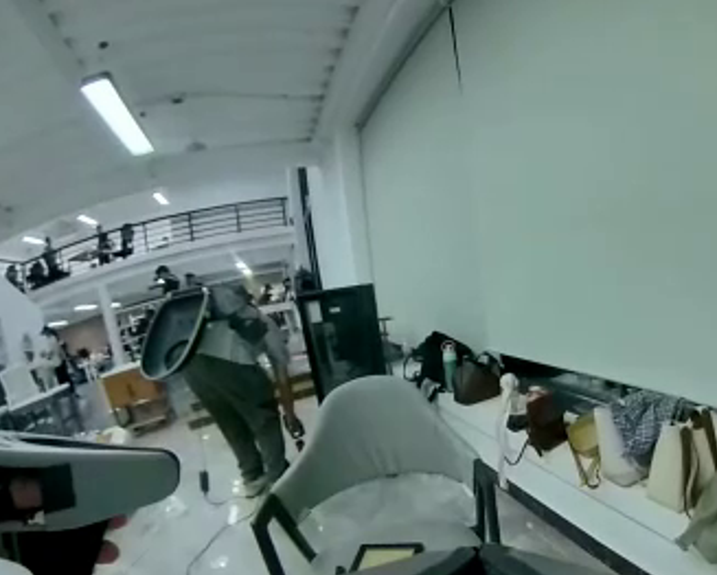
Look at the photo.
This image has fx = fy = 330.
Is point (x=422, y=321) at a shallower depth than point (x=191, y=545)?
A: No
B: Yes
A
Find the distance between point (x=529, y=426) and the camera.
A: 209.9 centimeters
B: 96.9 centimeters
B
What's the range from the camera to point (x=654, y=530)?
A: 48.2 centimeters
B: 71.4 centimeters
A
Between point (x=229, y=121) and point (x=191, y=545), what's the distance?
A: 694.0 centimeters
B: 359.6 centimeters
B
Next, the distance between point (x=601, y=350) and point (x=522, y=519).
A: 80.6 centimeters
B: 40.5 centimeters
A
From this vantage point, how far off is point (x=522, y=519)?
A: 103.5 centimeters
B: 177.2 centimeters
A
distance from camera to point (x=601, y=350)?
A: 60.1 centimeters
B: 40.2 centimeters
C: 89.9 centimeters
D: 134.4 centimeters
C
Checking: how far is point (x=229, y=121) from my camera right now?
A: 636.3 centimeters
B: 354.1 centimeters
B
